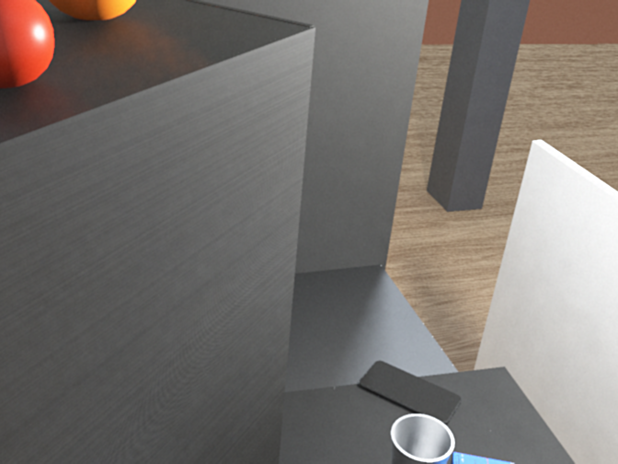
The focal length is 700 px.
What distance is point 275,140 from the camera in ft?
2.022

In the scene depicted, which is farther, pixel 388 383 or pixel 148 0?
pixel 388 383

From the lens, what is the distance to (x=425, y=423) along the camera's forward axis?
2.991 feet

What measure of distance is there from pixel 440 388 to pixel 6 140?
2.790 ft

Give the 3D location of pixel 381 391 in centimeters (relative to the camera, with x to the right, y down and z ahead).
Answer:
(10.9, 24.1, 105.9)

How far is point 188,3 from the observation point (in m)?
0.658

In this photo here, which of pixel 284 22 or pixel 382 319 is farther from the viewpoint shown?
pixel 382 319

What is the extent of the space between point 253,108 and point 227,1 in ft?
1.781

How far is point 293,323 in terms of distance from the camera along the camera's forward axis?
1.201 m

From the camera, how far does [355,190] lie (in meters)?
1.283

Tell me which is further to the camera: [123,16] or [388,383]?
[388,383]

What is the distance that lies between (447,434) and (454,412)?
156mm

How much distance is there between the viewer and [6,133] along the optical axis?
0.366 meters

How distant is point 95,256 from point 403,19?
838mm

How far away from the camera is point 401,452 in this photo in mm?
855

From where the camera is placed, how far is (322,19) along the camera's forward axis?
3.620 feet

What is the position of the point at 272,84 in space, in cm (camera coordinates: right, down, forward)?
(-3.0, -12.3, 58.2)
